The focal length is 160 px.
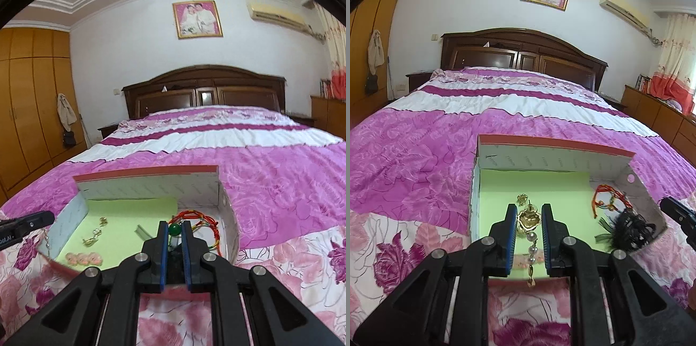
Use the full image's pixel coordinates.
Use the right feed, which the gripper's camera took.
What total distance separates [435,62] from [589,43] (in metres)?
1.848

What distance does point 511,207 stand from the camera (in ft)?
0.373

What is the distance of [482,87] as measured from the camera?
2.685 ft

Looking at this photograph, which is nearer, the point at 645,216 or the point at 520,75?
the point at 645,216

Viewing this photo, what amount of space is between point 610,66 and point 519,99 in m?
1.869

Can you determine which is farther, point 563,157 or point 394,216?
point 563,157

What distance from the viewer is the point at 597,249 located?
0.184m

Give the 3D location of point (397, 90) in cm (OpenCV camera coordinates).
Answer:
(-161.7, -103.3, 142.5)

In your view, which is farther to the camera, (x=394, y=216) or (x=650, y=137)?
(x=650, y=137)

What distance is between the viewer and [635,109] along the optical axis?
163.5 centimetres

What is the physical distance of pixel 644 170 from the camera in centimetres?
36.2

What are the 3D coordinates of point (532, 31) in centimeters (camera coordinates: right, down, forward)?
(8.6, -153.6, 127.5)

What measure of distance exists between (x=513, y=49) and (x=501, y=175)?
1790 millimetres

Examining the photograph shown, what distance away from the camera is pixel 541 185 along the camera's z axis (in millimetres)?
254

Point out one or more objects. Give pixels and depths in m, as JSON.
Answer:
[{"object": "bed", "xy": [430, 149], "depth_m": 0.265}, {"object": "shallow cardboard box", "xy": [557, 157], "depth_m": 0.237}, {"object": "gold drop earring", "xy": [528, 221], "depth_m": 0.117}]

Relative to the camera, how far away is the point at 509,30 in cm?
125.7

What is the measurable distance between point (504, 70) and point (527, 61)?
1.368ft

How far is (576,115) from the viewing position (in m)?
0.619
